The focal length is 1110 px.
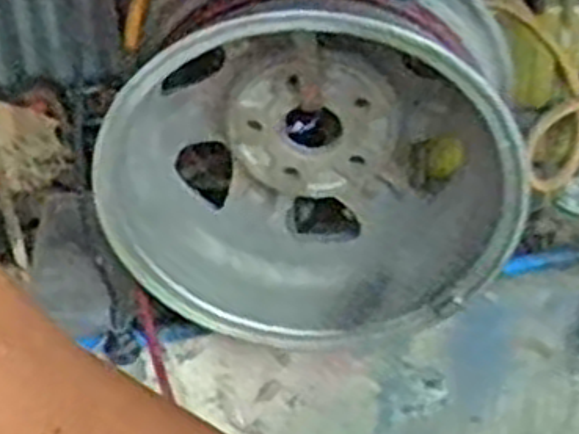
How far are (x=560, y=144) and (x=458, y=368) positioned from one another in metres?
0.29

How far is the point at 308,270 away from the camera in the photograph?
1173mm

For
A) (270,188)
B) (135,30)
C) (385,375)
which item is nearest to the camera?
(135,30)

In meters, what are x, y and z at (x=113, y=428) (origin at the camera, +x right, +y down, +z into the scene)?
(-0.051, 0.062, 0.320)

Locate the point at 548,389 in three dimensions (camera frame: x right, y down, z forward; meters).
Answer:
(0.321, 0.215, 1.415)

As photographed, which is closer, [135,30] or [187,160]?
[135,30]

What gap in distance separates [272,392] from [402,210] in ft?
0.98

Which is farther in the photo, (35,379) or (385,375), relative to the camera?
(385,375)

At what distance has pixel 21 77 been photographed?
130.0 cm

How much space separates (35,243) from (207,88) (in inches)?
11.29

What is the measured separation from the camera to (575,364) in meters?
1.40

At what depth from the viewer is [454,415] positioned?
4.643ft

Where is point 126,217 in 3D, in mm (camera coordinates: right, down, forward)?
(-154, 0, 1043)

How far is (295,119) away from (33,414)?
2.745ft

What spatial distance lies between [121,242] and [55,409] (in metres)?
0.77

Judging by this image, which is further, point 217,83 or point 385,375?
point 385,375

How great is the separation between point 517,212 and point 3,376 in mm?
802

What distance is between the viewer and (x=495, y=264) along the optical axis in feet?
3.45

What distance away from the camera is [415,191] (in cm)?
117.5

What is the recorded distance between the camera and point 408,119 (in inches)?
43.66

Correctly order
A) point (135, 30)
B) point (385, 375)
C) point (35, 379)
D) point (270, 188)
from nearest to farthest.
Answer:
point (35, 379) → point (135, 30) → point (270, 188) → point (385, 375)

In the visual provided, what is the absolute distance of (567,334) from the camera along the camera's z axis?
1.36 metres

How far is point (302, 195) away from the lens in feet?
3.79
